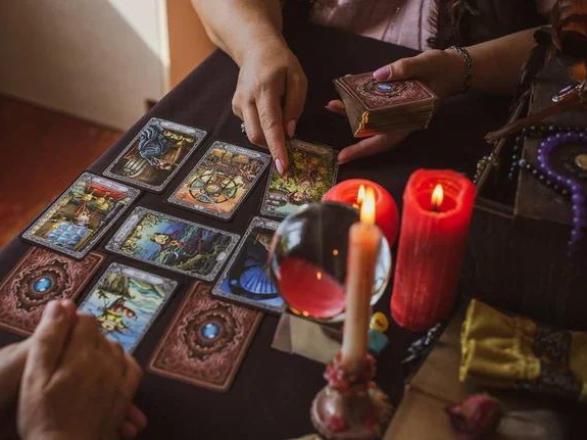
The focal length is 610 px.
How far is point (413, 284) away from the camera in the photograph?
0.79 m

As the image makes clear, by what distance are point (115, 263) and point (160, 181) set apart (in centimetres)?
19

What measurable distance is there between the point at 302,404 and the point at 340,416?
0.06 metres

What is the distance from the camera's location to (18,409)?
654mm

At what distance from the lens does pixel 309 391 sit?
29.7 inches

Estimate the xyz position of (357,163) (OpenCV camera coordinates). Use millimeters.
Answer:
(114, -100, 1092)

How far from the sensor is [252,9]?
1.31m

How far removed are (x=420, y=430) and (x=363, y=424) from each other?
7cm

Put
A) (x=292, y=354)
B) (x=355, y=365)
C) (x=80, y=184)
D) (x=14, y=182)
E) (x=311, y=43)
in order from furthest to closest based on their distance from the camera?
1. (x=14, y=182)
2. (x=311, y=43)
3. (x=80, y=184)
4. (x=292, y=354)
5. (x=355, y=365)

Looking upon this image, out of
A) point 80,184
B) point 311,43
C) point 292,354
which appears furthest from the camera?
point 311,43

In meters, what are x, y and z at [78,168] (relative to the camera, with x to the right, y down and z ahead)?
(-0.85, -0.20, 2.42)

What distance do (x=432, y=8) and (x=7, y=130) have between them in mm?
1945

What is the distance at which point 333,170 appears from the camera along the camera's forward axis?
1.08m

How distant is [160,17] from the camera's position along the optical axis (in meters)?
2.29

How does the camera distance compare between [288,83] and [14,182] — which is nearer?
[288,83]

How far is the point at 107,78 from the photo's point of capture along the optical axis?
2.56 meters

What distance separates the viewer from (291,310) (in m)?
0.83

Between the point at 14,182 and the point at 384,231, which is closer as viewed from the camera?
the point at 384,231

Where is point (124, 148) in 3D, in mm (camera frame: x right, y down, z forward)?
(-303, -128, 1098)

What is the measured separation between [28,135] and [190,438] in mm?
2195

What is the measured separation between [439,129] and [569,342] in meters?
0.53

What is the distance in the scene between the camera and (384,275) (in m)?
0.72

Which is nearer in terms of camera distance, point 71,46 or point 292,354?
point 292,354
